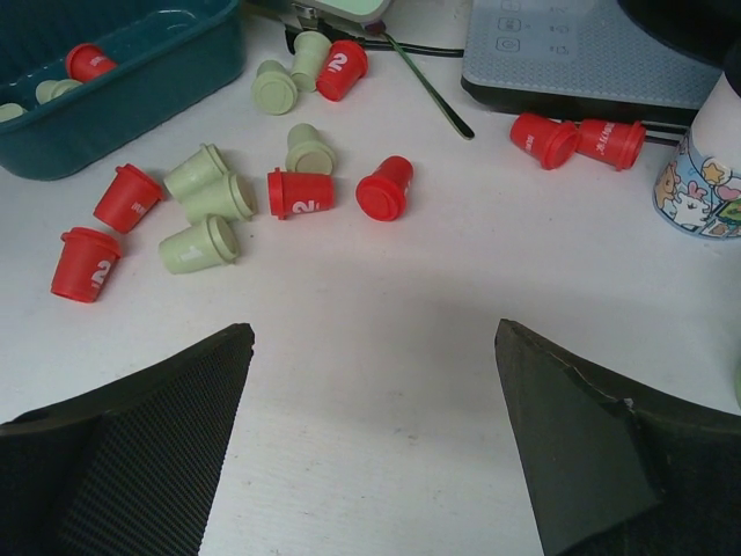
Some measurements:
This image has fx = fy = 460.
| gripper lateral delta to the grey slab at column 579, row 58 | 6.2 in to the right. |
